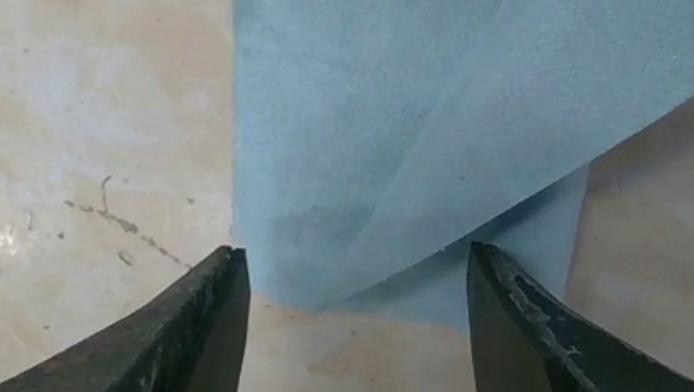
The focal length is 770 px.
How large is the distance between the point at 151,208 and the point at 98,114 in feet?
0.076

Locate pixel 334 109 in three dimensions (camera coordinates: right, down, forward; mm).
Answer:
(-2, -17, 154)

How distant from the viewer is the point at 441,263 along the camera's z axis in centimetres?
15.8

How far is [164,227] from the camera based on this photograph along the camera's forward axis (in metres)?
0.171

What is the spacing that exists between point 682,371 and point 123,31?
135mm

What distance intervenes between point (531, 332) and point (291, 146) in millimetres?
75

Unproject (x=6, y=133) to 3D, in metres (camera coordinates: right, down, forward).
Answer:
(-0.075, -0.014, 0.171)

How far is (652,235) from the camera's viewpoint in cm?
15.0

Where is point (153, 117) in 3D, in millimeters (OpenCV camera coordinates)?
(-41, -17, 163)

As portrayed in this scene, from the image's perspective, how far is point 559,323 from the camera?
0.103 metres

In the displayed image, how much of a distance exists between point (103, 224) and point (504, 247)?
0.088m

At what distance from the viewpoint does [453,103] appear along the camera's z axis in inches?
5.55

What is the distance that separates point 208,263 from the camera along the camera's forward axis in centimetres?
13.4

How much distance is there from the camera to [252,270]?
17.0 cm

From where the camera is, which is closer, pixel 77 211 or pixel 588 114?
pixel 588 114

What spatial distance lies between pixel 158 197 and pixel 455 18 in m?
0.075

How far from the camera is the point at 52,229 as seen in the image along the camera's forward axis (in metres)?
0.177

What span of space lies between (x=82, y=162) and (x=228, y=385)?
0.068 meters

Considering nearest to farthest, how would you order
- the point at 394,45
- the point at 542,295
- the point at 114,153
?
1. the point at 542,295
2. the point at 394,45
3. the point at 114,153

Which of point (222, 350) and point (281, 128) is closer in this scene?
point (222, 350)

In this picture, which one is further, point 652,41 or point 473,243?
point 473,243

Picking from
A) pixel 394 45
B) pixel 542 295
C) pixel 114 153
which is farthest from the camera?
pixel 114 153

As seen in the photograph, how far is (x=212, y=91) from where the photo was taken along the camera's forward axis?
0.158 meters
